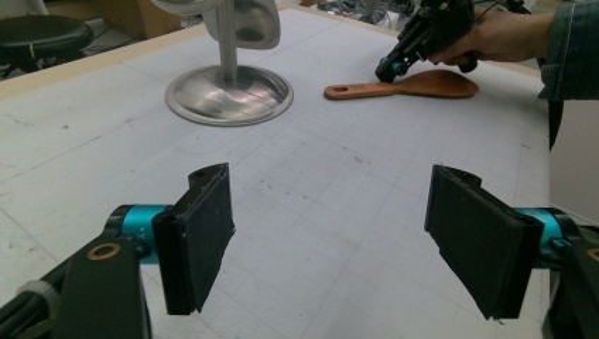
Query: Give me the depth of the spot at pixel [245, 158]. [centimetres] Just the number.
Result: 28.0
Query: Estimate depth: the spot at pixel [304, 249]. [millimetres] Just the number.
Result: 215
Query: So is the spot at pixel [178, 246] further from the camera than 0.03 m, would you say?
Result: yes
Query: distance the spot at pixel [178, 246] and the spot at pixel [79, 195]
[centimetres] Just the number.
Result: 21.6
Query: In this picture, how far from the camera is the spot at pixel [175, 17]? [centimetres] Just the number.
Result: 200.1
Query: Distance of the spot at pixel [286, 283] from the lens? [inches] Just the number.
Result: 7.7
